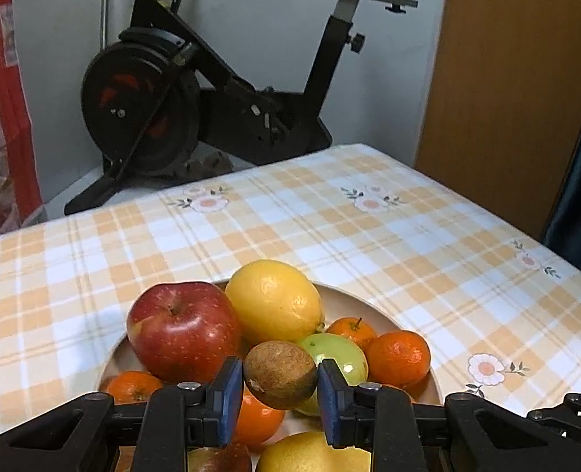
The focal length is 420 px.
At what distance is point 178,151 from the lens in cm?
129.0

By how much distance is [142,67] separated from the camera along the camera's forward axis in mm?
1145

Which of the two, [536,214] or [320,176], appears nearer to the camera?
[320,176]

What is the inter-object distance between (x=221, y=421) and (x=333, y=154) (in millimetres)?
499

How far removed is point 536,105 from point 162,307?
0.740 m

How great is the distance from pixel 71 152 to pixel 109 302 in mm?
1315

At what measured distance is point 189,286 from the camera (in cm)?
23.3

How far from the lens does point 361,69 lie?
125.9cm

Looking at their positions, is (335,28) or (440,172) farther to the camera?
(335,28)

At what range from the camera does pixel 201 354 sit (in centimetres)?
20.9

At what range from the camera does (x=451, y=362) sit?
0.893 feet

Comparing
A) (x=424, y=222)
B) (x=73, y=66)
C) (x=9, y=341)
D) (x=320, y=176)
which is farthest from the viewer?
(x=73, y=66)

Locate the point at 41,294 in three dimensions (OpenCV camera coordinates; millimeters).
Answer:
(-203, 45, 300)

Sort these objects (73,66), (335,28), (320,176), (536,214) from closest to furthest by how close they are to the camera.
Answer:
1. (320,176)
2. (536,214)
3. (335,28)
4. (73,66)

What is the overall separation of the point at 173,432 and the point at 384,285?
0.915ft

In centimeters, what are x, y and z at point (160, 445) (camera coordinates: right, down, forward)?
(-2.5, 4.1, 7.2)

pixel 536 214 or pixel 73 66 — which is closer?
pixel 536 214

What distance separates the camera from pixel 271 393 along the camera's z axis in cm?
13.3

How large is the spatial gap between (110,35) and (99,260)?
1.391 m

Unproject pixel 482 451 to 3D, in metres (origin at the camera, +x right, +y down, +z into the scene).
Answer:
(0.037, 0.040, 0.067)

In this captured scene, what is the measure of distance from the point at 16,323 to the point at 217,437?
262mm

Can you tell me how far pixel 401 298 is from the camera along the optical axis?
0.325 metres

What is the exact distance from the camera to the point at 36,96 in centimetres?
118.2
